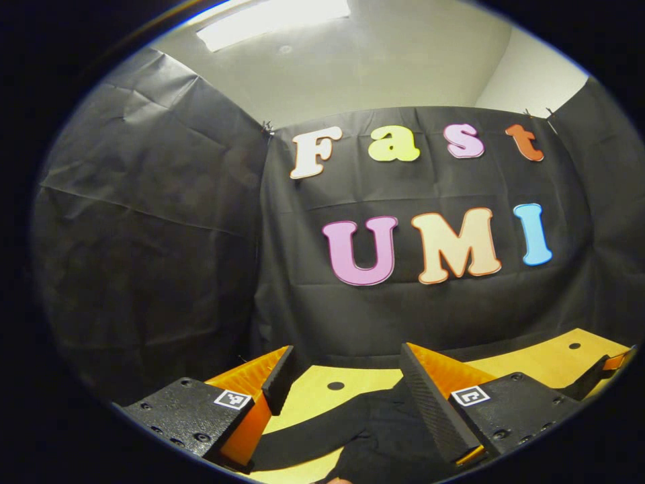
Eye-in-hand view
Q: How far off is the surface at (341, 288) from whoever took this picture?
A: 0.842 m from the camera.
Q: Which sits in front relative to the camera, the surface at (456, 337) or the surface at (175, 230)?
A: The surface at (175, 230) is the nearer one.
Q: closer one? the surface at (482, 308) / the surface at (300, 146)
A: The nearer one is the surface at (482, 308).
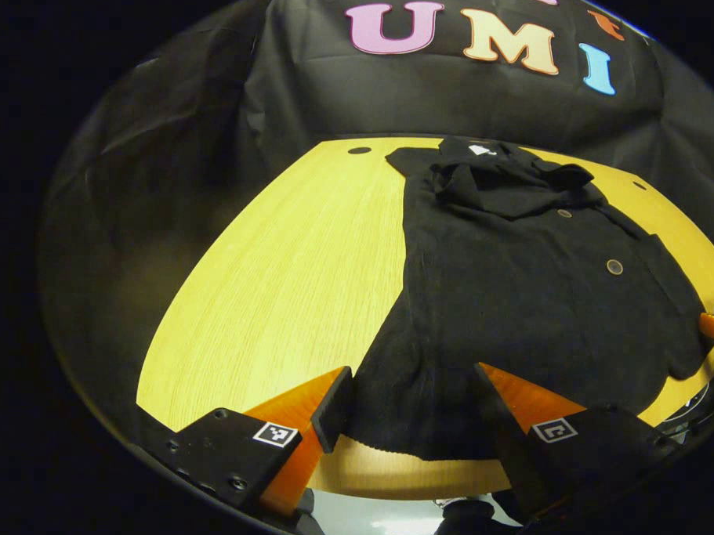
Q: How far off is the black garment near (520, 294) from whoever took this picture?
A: 0.167 m from the camera.
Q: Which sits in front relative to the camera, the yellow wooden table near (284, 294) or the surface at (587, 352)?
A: The surface at (587, 352) is the nearer one.
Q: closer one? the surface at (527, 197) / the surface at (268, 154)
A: The nearer one is the surface at (527, 197).
